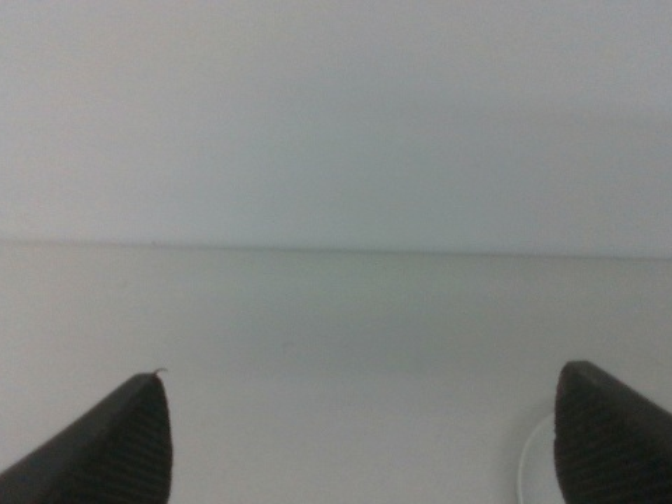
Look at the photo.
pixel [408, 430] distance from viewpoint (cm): 48.1
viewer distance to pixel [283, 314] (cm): 55.4
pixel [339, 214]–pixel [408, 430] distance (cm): 21.2
